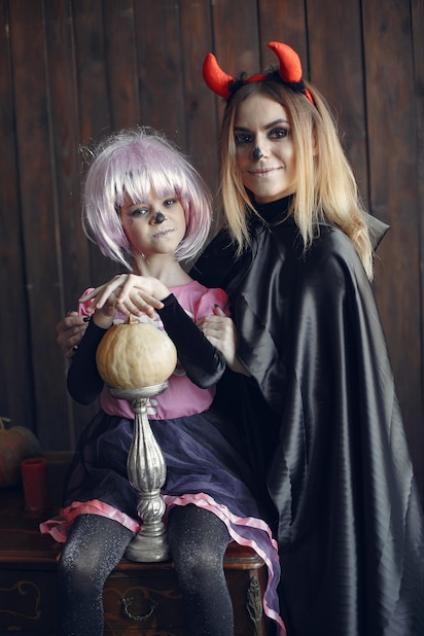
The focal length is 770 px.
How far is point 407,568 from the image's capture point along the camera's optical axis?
1.61 meters

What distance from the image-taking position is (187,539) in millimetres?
1467

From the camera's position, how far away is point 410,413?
2.51 metres

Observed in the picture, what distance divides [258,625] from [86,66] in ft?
5.93

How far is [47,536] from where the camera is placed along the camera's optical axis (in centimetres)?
170

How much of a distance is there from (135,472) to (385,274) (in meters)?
1.28

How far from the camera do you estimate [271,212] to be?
1.78m

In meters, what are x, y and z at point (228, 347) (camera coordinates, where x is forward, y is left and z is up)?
(1.64, -0.04, -0.06)

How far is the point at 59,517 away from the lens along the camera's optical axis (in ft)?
5.57

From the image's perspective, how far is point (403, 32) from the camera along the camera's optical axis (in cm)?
235

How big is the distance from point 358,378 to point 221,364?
0.28m

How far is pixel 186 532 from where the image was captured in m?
1.48

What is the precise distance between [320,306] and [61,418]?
1.40 meters

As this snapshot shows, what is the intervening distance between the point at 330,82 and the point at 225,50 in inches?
13.6

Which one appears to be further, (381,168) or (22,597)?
(381,168)

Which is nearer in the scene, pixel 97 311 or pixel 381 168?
pixel 97 311

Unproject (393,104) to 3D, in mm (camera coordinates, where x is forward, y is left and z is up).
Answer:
(2370, -558, 656)

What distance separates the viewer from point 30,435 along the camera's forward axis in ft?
7.06

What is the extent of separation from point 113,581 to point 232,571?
239 millimetres

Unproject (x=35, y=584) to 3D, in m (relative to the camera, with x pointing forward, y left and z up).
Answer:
(1.64, 0.38, -0.57)
